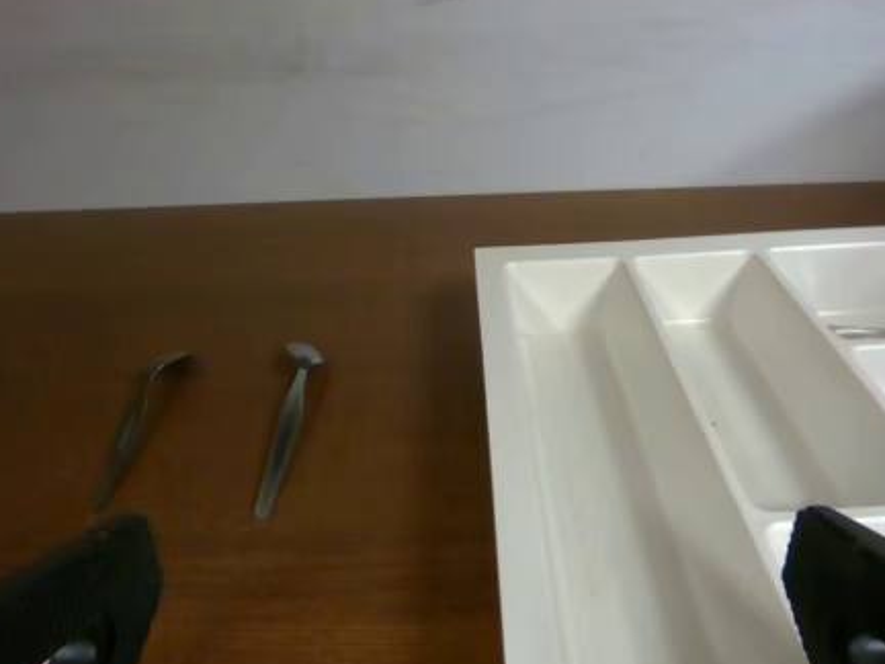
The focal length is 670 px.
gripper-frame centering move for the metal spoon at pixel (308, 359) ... left: 104 mm, down: 135 mm
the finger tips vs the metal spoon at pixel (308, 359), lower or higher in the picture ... lower
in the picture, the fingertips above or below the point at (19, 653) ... above
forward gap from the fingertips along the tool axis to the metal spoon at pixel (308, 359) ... 284 mm
